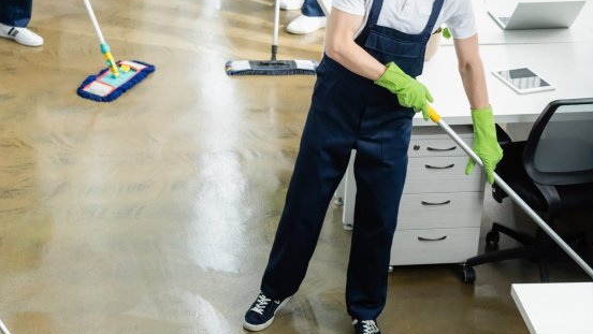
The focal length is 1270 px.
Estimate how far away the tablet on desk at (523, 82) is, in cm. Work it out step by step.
Edge pixels: (493, 73), (554, 89)
Actual span ≈ 23.1 cm
Apparent span = √((554 - 493)² + (89 - 73)²) = 63 px
Depth = focal length · actual span / apparent span = 1270 · 23.1 / 63 = 465.7 cm
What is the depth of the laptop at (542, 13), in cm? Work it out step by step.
Edge pixels: (487, 12), (582, 10)
Actual span ≈ 37.6 cm
Apparent span = √((582 - 487)² + (12 - 10)²) = 95 px
Depth = focal length · actual span / apparent span = 1270 · 37.6 / 95 = 502.7 cm
